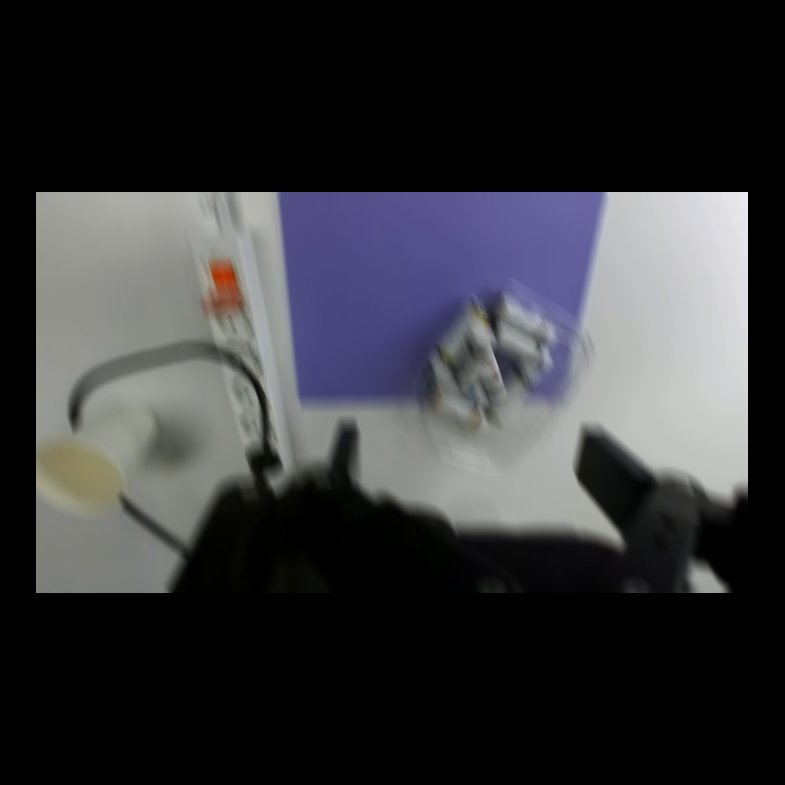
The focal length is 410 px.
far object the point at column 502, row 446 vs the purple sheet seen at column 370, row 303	The point at column 502, row 446.
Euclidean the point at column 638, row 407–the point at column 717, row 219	8.9 inches.
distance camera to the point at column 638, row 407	20.9 inches.
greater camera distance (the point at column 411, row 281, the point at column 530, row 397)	The point at column 530, row 397.
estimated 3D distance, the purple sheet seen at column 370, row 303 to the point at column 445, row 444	8.3 inches.
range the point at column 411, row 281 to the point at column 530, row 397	8.3 inches.
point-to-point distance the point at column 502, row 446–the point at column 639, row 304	9.1 inches.
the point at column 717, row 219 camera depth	17.0 inches.
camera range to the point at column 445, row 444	21.2 inches.
